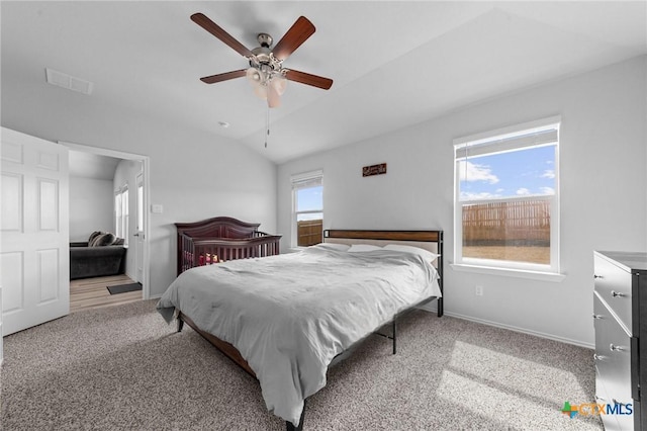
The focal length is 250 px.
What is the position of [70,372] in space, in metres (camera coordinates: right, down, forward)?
(-1.87, 1.16, 1.87)

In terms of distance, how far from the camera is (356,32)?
2.12 meters

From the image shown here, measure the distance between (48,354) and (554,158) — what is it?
4856 mm

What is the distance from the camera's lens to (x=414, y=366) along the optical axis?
1.96m

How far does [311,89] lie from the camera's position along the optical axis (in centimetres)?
305

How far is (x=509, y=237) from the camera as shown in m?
2.74

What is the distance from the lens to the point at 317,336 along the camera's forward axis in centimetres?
137

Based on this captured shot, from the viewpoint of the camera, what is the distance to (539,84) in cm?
243

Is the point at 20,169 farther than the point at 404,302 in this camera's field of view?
Yes

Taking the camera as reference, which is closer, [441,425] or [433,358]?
[441,425]

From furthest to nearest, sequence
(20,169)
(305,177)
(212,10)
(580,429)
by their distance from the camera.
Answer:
(305,177) > (20,169) > (212,10) > (580,429)

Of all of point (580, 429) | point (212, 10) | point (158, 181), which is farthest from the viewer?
point (158, 181)

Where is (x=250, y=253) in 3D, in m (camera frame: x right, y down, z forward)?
(-1.16, 0.60, 4.00)

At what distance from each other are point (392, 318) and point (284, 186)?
384cm

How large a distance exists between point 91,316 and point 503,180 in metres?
4.98

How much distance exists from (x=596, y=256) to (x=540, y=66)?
1718 mm

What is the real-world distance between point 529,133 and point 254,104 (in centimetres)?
321

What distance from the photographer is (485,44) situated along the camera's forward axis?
2.10m

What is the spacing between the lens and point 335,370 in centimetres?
190

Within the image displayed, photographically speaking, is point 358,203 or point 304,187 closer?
point 358,203

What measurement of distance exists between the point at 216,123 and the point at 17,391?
3.57 metres

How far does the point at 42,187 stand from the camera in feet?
9.06

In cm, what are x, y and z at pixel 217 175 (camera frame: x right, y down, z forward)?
(-190, -72, 456)
